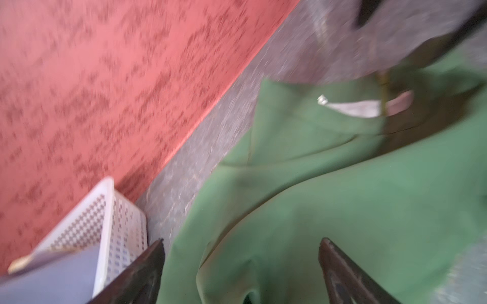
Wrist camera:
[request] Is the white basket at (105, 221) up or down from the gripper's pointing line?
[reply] down
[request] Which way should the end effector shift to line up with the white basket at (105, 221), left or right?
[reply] left
